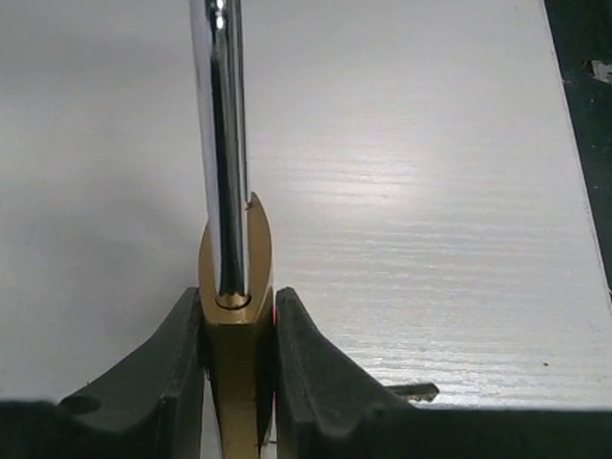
Work out which of the surface at (302, 312) and the surface at (496, 244) is closer to the camera.
A: the surface at (496, 244)
B: the surface at (302, 312)
B: the surface at (302, 312)
how much further is the surface at (494, 292) than the padlock @ (237, 427) from the cam
A: 0.070 m
B: 0.034 m
A: 0.070 m
I'd like to know the distance between the surface at (496, 244) and the padlock @ (237, 427).
A: 0.186 m
B: 0.115 m
C: 0.071 m
D: 0.302 m
B: 0.115 m
The surface at (250, 417) or the surface at (10, 355): which one is nearer the camera?
A: the surface at (10, 355)
B: the surface at (250, 417)
B: the surface at (250, 417)
does the surface at (461, 3) sit further than 0.46 m away from the lens
A: Yes
B: No
B: No
Estimate the distance between the camera and the surface at (303, 14).
A: 1.819 m
B: 0.900 m
C: 0.446 m
D: 0.221 m
D: 0.221 m
